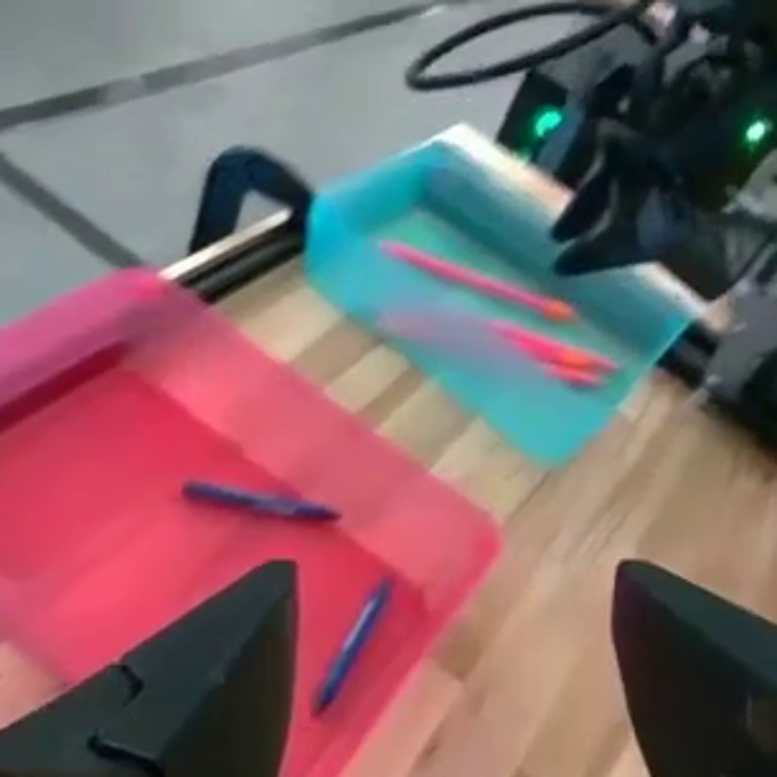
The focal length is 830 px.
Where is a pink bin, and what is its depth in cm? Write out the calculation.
Pixel: (26, 448)
Endpoints: (41, 660), (267, 357)
Size in pixels = √((267 - 41)² + (660 - 357)²) = 378 px
Actual size ≈ 19.4 cm
Distance = focal length × actual size / size in pixels = 830 × 19.4 / 378 = 42.6 cm
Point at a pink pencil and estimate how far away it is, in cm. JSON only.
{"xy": [557, 311], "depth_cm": 69.6}
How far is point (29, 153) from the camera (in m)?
2.09
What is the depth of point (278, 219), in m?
0.62
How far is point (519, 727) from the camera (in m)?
0.43
